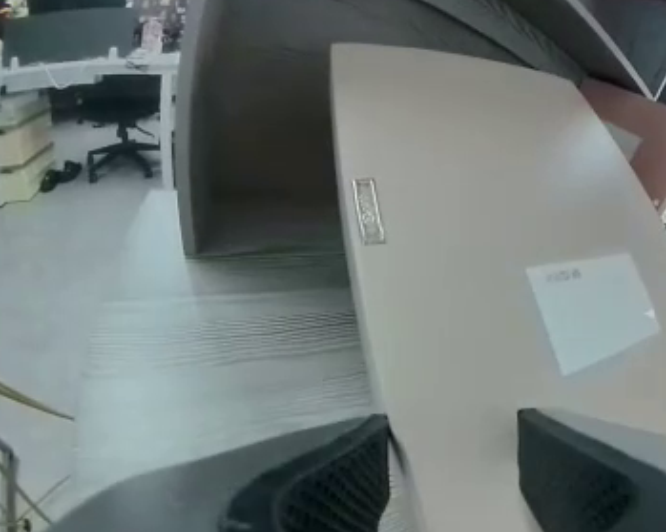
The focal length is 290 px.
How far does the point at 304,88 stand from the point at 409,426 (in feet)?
1.17

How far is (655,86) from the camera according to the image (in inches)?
9.28

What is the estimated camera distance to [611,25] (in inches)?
10.52

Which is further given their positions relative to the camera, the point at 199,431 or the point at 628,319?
the point at 199,431

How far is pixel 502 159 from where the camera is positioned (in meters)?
0.12

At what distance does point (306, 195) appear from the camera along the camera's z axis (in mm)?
411

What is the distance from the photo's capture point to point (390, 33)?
292 millimetres

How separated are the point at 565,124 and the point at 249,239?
0.986 feet

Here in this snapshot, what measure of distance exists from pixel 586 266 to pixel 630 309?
0.03 m

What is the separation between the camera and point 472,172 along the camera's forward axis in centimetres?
11.7

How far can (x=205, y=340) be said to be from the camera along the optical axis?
0.22 metres

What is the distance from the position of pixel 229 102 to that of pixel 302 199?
0.15 m

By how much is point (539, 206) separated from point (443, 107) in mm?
72

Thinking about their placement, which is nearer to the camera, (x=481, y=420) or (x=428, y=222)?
(x=481, y=420)

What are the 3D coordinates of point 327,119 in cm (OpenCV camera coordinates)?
(-1.6, -18.2, 35.3)

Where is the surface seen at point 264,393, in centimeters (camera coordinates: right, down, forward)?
(-4.8, 8.1, 18.8)

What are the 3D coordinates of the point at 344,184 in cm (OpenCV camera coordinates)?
(0.4, -3.5, 12.4)

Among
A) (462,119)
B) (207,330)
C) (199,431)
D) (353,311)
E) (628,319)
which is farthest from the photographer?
(353,311)

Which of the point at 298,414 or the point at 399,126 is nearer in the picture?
the point at 399,126

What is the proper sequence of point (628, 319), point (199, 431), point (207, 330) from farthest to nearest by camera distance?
point (207, 330) → point (199, 431) → point (628, 319)

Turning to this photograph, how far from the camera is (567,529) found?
4.4 centimetres

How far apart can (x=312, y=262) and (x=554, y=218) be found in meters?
0.23

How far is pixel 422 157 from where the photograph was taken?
123mm
